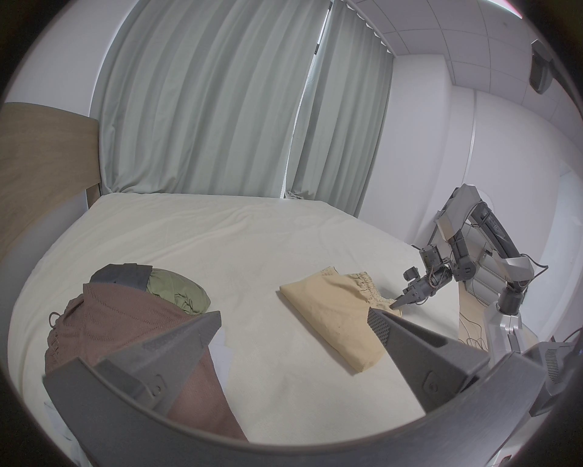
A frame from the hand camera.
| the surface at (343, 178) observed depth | 1.783 metres |
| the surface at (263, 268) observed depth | 0.442 metres |
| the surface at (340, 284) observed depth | 0.388 metres |
